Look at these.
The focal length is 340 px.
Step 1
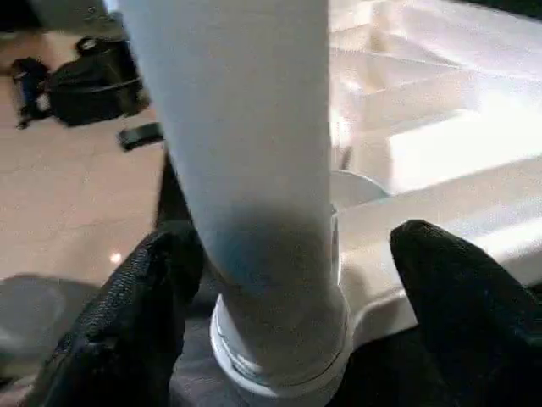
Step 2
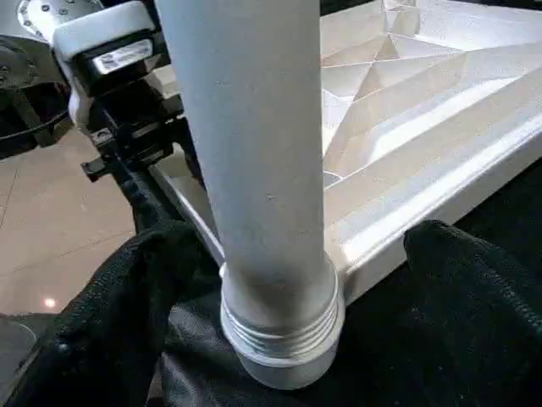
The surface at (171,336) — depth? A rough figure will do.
19 cm

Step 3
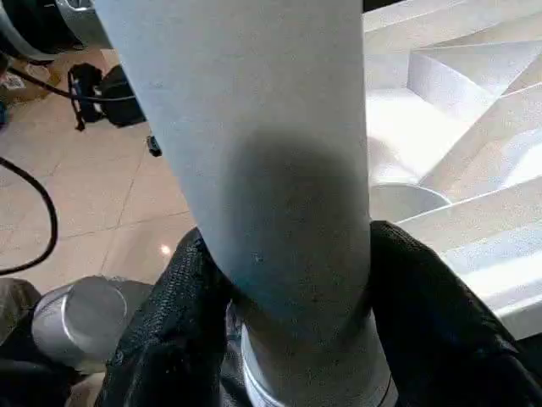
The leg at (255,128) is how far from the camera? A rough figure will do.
6 cm

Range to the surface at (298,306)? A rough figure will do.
9 cm

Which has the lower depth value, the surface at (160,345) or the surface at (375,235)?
the surface at (160,345)

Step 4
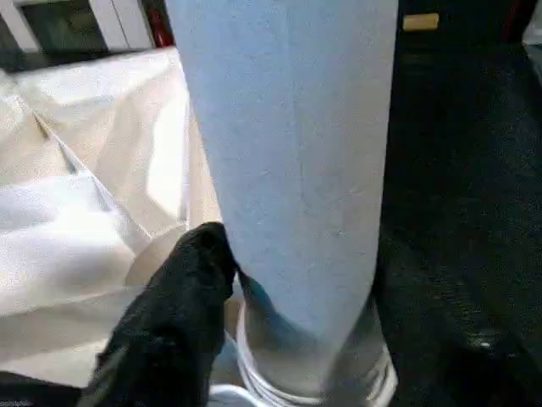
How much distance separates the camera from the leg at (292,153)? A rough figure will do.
6 cm

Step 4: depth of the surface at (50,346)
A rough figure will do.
19 cm

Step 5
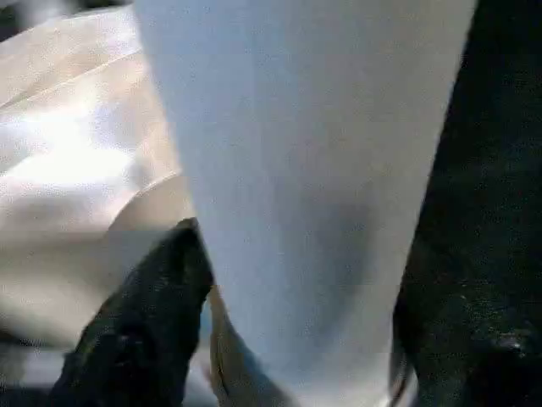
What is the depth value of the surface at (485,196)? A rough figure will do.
20 cm

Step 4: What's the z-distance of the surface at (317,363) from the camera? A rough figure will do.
9 cm

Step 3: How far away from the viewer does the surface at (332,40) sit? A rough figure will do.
6 cm

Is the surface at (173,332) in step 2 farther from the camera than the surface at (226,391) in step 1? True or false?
true

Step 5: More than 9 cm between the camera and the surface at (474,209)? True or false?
true

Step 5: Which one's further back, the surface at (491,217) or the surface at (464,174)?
the surface at (464,174)

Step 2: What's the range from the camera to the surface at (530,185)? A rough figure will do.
26 cm

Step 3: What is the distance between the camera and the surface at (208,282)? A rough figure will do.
8 cm

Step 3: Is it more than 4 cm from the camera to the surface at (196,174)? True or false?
true

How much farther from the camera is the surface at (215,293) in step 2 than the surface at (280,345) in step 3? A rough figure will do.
11 cm

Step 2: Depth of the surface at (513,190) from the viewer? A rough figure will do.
26 cm

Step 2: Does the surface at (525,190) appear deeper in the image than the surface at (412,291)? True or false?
true

